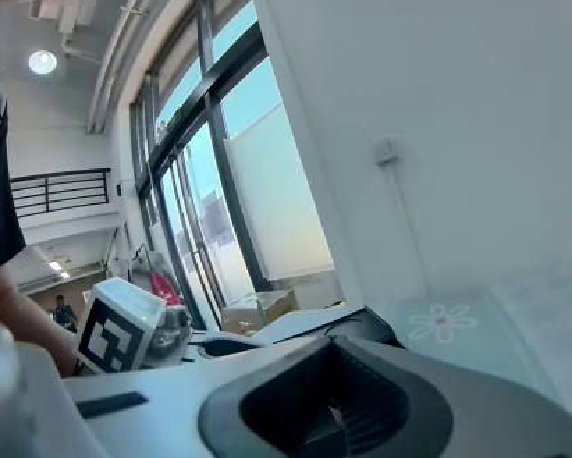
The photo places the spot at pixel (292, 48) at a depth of 91.3 cm.
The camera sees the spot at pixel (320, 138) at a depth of 89.1 cm.
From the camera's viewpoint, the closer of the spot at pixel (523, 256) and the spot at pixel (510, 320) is the spot at pixel (510, 320).
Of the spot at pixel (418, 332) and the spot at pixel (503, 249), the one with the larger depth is the spot at pixel (503, 249).
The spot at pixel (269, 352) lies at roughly 8.9 cm from the camera.
